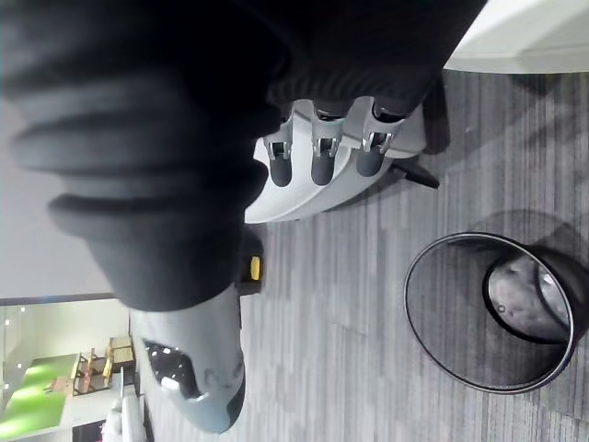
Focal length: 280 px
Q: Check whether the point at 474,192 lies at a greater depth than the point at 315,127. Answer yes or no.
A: yes
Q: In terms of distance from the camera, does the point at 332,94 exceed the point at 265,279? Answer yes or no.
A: no
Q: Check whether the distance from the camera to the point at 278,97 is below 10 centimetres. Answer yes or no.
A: yes
